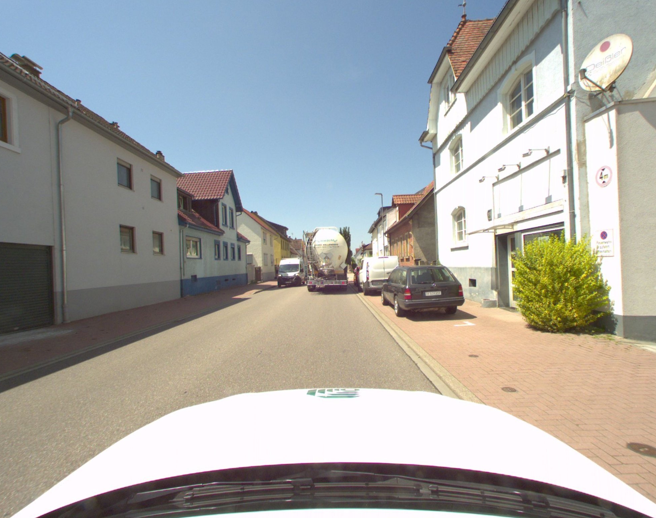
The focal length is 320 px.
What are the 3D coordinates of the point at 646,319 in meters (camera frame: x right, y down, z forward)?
(5.77, 1.08, 5.83)

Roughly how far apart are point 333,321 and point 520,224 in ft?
18.7

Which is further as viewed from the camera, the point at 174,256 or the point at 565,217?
the point at 174,256

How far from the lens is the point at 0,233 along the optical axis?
8.42 m

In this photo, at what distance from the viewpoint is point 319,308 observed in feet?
40.2

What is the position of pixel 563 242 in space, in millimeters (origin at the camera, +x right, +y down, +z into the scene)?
(5040, -351, 6925)

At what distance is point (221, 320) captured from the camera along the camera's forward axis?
10.0m

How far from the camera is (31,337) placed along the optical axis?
799 cm

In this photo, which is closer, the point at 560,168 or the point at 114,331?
the point at 560,168

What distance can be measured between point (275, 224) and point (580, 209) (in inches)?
2269

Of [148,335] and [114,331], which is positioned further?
[114,331]

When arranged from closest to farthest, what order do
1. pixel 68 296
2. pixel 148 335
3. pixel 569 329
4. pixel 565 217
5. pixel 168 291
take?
pixel 569 329 → pixel 565 217 → pixel 148 335 → pixel 68 296 → pixel 168 291

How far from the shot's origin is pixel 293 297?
56.0 ft

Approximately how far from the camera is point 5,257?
28.2 feet

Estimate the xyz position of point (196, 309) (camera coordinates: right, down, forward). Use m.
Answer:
(-5.40, 2.07, 13.33)

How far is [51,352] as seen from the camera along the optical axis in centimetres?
657

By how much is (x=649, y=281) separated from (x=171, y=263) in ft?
60.1

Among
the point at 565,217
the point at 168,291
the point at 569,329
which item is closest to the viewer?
the point at 569,329

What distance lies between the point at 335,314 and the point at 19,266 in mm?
9071

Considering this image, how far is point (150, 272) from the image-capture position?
1538 cm

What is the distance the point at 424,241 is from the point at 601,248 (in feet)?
48.8

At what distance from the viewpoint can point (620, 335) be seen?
19.4ft

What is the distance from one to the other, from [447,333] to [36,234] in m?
11.6
